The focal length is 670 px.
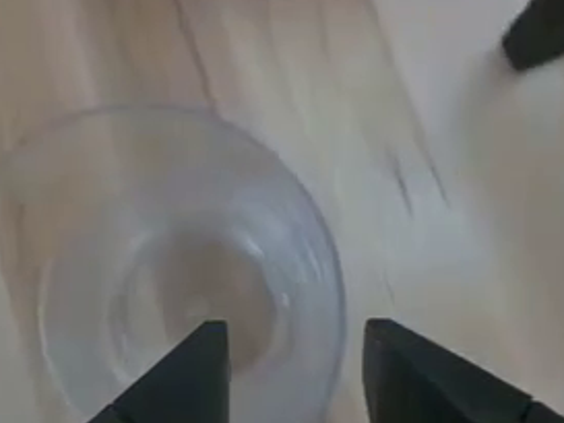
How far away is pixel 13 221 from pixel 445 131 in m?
0.130

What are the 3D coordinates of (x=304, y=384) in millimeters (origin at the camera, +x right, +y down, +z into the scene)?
(6, 49, 187)

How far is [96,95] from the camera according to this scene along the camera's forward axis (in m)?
0.201

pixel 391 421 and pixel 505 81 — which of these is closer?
pixel 391 421

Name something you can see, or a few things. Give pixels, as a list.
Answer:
- small clear glass cup (137, 298)

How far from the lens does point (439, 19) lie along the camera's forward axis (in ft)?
0.655

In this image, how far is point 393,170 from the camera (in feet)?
0.638

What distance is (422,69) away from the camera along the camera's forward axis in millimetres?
198

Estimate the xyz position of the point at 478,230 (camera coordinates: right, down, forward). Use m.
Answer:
(0.054, 0.005, 0.191)

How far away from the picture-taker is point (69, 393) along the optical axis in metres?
0.190

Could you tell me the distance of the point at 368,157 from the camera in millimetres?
195

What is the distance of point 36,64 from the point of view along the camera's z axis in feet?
0.669

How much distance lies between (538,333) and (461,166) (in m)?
0.050

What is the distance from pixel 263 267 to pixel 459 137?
0.067 m

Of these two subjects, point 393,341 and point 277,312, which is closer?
point 393,341

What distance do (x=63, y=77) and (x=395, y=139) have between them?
0.102 metres

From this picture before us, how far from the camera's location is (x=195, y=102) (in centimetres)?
20.0

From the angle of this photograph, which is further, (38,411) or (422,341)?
(38,411)
